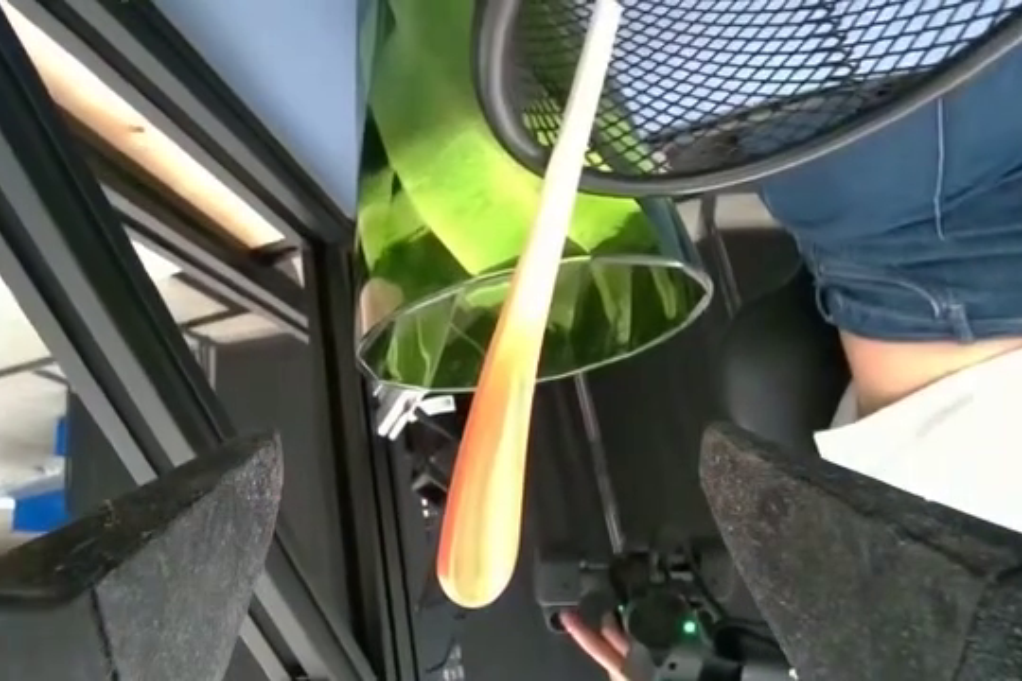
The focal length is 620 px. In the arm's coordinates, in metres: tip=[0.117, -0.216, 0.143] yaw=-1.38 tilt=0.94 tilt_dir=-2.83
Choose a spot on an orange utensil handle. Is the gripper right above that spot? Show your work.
Orange utensil handle: at (500, 396)
Where the gripper would land: (480, 389)
Error right in the image ≈ 0.005 m
Error up in the image ≈ -0.003 m
Image right, in the arm's axes = (cos(yaw), sin(yaw)) = (cos(-1.38), sin(-1.38)) = (0.190, -0.982)
Image up, in the arm's axes = (-sin(yaw), cos(yaw)) = (0.982, 0.190)
Move = error right × image right + error up × image up = 0.005 × (0.190, -0.982) + (-0.003) × (0.982, 0.190) = (-0.002, -0.005) m
New position = tip + move = (0.117, -0.216) + (-0.002, -0.005) = (0.115, -0.221) m
Length of the move = √((-0.002)² + (-0.005)²) = 0.005 m
Lined up (within 0.02 m)? 0.005 < 0.02, so yes
